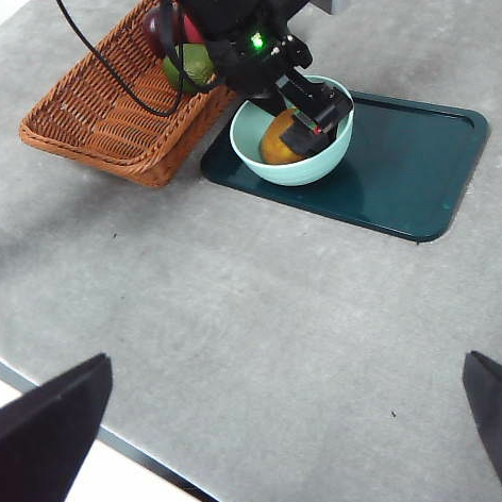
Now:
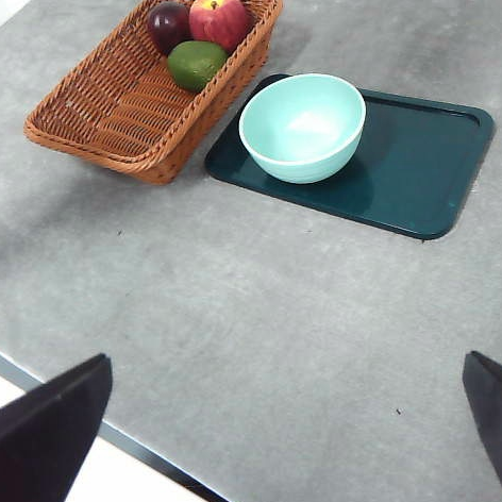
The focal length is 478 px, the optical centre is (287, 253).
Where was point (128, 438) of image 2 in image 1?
[123, 441]
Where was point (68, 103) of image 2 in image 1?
[63, 106]
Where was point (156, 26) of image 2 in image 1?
[152, 28]
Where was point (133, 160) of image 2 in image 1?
[128, 162]
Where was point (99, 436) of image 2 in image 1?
[97, 438]
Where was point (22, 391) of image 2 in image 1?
[20, 393]
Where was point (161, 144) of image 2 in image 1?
[156, 146]
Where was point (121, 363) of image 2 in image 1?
[117, 366]
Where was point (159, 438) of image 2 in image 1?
[154, 441]
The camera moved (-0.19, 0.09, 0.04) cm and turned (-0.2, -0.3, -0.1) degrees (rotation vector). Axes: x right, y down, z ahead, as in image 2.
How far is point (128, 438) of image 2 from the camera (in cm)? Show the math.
Same point in image 1: (123, 441)
Lens distortion: small
With the camera's turn undone = (123, 441) rotated by (0.2, 0.3, 0.1) degrees = (126, 438)
Parallax in x = 126 - 128 = -2 px, too small to triangulate
Depth by eye ≈ 38.2 cm
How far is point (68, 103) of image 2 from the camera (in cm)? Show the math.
Same point in image 1: (63, 106)
Lens distortion: small
With the camera's turn undone = (63, 106) rotated by (0.2, 0.3, 0.1) degrees = (66, 104)
Parallax in x = 66 - 68 = -2 px, too small to triangulate
Depth by eye ≈ 55.5 cm
